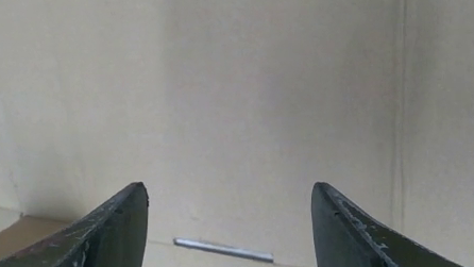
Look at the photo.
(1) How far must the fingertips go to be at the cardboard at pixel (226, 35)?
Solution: About 8.7 cm
